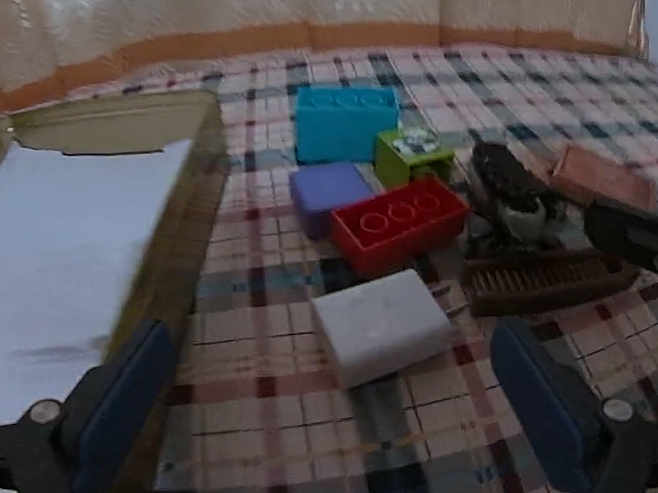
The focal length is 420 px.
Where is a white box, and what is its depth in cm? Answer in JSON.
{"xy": [381, 335], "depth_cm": 15.3}
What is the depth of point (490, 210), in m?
0.198
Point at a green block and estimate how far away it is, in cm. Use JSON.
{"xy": [412, 156], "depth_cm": 22.7}
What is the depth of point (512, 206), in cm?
18.2
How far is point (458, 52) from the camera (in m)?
0.436
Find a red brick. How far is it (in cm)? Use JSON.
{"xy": [401, 221], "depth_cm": 20.2}
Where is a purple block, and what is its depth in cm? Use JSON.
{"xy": [332, 194], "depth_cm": 22.2}
